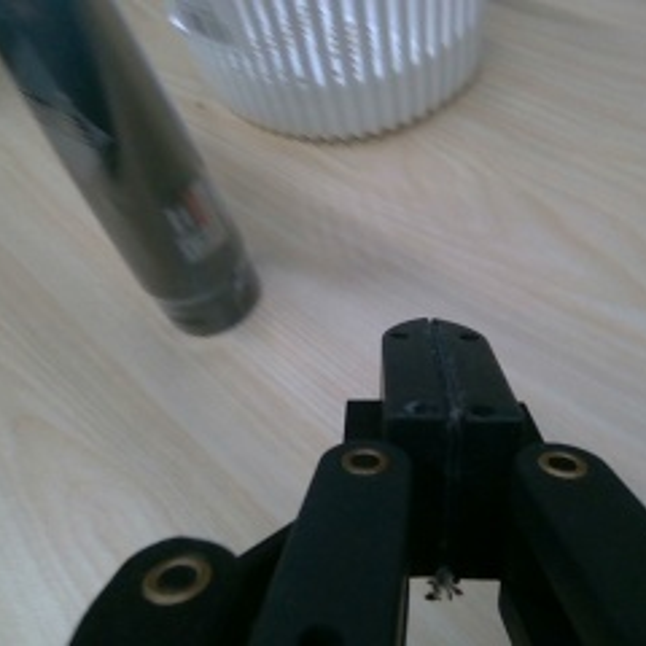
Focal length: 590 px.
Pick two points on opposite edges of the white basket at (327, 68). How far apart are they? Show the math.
Physical span: about 11.8 cm
Edges: (203, 69), (472, 69)
Span in pixels = 472 - 203 = 269 px
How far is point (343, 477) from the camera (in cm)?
6.9
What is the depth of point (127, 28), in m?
0.15
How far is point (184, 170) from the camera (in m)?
0.17
